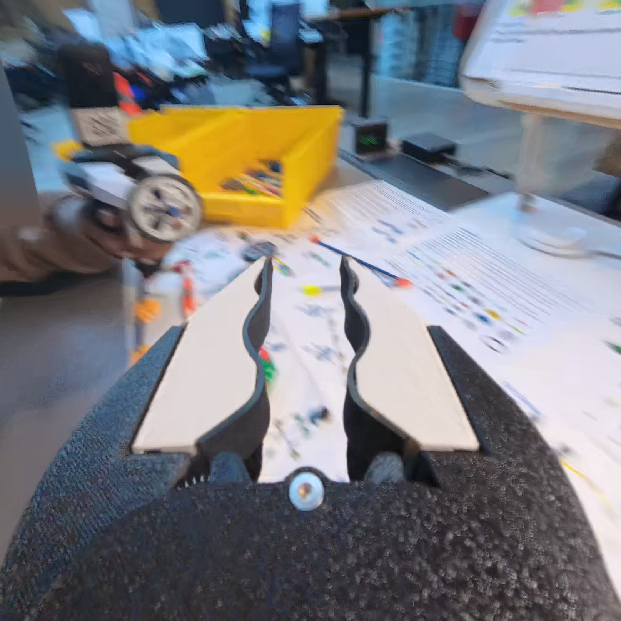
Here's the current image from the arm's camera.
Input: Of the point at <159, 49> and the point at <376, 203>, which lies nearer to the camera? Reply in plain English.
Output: Checking the point at <159, 49> against the point at <376, 203>, the one with less depth is the point at <376, 203>.
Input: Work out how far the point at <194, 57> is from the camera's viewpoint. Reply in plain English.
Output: The image puts the point at <194, 57> at a depth of 2.27 m.
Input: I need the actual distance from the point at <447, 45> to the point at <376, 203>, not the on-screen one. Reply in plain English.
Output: The direct distance between the point at <447, 45> and the point at <376, 203> works out to 5.36 m.
